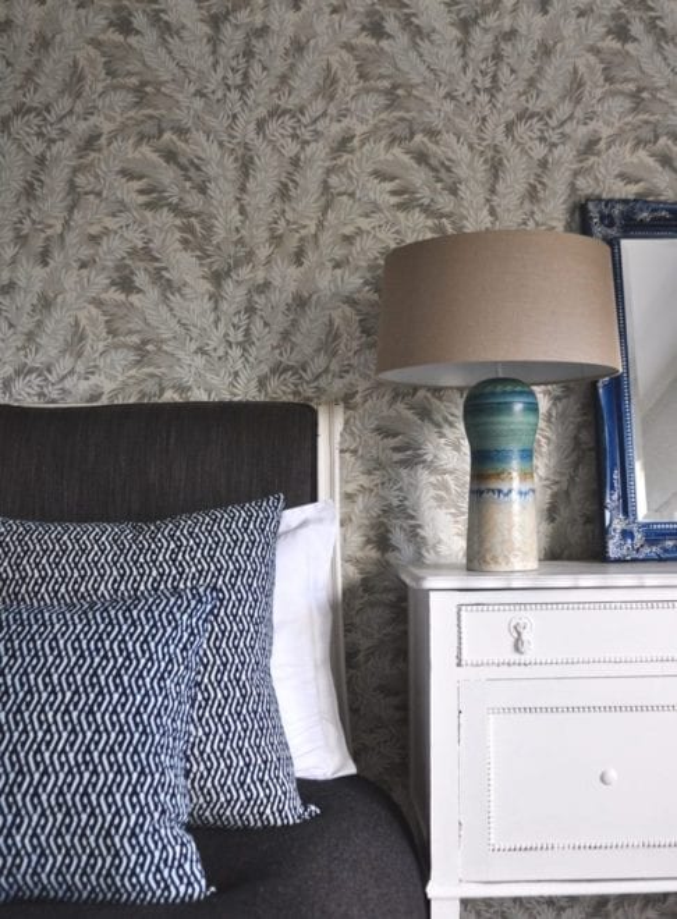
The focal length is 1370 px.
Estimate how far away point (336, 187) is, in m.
2.84
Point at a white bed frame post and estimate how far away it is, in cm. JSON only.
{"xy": [333, 495], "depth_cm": 273.0}
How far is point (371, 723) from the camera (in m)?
2.79
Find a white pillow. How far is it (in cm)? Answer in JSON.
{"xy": [307, 643], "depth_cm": 245.4}
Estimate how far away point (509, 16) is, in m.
2.85
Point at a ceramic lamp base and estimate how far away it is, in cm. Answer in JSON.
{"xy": [502, 476], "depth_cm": 247.7}
